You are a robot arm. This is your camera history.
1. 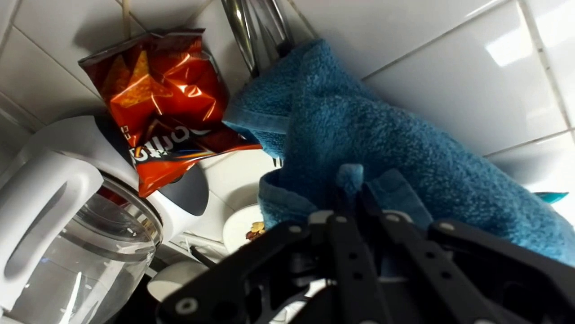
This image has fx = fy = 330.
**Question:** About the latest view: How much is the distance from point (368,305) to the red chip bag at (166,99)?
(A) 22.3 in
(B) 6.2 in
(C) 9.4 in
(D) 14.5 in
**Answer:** C

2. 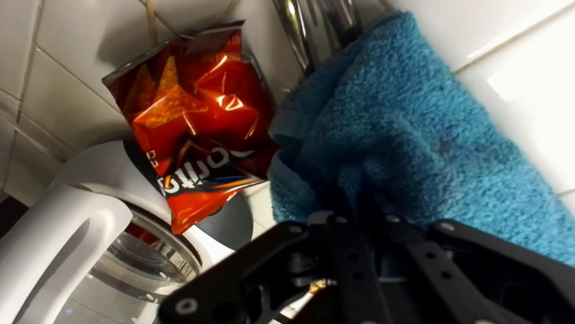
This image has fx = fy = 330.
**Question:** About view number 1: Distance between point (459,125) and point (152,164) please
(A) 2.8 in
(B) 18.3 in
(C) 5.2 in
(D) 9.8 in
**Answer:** D

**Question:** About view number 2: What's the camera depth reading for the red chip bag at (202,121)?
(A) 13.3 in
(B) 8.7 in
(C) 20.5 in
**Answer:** B

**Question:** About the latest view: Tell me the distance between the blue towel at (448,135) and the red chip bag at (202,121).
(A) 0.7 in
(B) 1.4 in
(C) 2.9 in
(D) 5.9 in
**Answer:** D

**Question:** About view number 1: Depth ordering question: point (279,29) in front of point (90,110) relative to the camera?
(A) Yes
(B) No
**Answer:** A

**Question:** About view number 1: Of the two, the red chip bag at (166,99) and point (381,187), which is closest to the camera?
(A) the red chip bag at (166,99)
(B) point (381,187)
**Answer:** B

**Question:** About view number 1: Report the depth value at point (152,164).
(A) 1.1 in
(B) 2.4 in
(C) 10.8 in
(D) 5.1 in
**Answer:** C

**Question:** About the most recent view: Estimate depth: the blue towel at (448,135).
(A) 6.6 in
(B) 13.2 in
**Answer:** A

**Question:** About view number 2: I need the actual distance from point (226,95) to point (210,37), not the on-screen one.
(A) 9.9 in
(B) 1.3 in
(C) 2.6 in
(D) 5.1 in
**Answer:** B

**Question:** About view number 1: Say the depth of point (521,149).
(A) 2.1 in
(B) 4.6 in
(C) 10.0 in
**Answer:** C

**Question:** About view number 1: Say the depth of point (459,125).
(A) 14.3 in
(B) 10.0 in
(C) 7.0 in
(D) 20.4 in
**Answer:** B

